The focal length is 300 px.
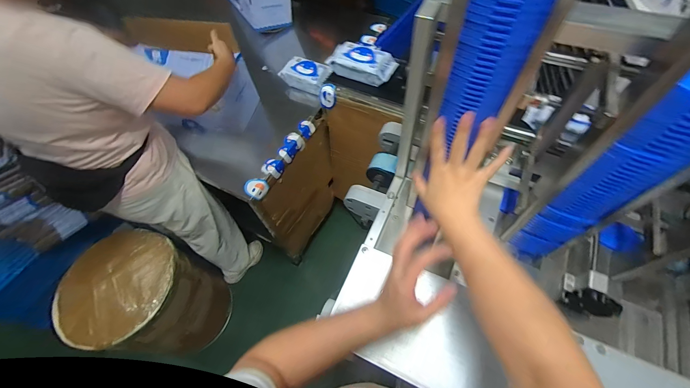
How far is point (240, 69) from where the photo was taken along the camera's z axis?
96.3cm

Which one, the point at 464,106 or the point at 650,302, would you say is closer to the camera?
the point at 464,106

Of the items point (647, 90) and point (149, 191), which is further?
point (149, 191)

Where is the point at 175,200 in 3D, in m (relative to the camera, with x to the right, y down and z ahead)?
(-0.520, 0.021, 0.909)

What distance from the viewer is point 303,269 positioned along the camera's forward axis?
1.46 metres

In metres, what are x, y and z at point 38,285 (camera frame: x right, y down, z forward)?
(-1.102, 0.329, 1.067)

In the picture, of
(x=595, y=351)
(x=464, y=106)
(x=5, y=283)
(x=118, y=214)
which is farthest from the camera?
(x=5, y=283)

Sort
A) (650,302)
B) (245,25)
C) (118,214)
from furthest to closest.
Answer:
(245,25) > (118,214) > (650,302)

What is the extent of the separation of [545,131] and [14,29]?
92.4 centimetres

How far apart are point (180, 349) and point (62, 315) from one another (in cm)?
41.6

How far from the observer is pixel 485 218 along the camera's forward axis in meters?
0.59

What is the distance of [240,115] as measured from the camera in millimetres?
1043

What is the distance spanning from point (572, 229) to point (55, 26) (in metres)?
0.96

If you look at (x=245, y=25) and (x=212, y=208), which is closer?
(x=212, y=208)

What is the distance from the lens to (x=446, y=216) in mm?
428

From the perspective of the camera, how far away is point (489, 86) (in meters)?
0.35

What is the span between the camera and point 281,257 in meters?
1.51

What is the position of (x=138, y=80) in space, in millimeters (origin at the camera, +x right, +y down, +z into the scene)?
(-429, -234, 615)

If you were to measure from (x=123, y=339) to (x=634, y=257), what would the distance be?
4.222ft

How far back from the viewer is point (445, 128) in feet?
1.39

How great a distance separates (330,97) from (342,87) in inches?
2.10

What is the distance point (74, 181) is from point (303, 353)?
3.135 feet

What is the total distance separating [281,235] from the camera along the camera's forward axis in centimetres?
117.5
